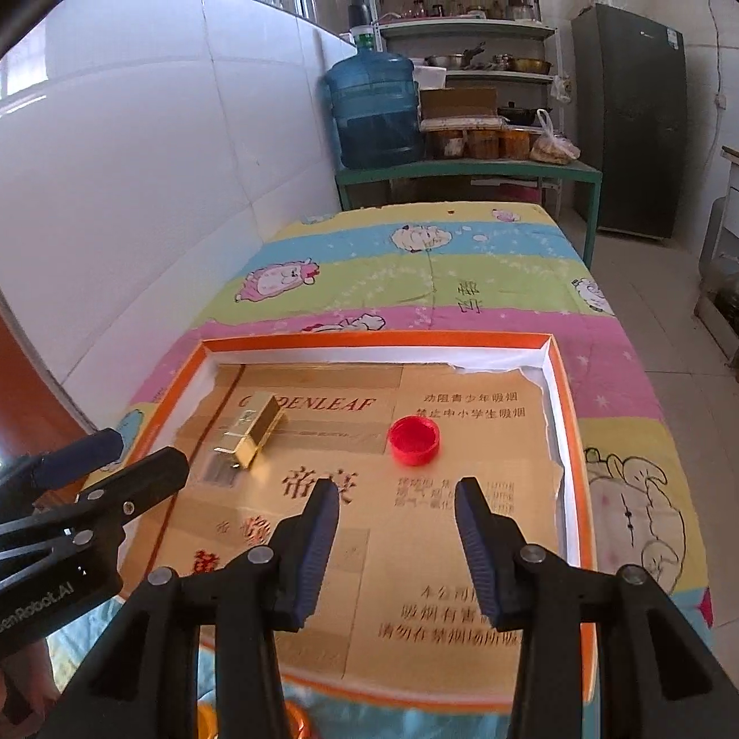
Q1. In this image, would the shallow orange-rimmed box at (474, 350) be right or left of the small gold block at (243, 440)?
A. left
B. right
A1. B. right

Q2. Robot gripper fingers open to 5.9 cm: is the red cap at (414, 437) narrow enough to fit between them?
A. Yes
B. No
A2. A. Yes

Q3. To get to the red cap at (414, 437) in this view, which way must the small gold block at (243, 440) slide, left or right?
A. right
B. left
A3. A. right

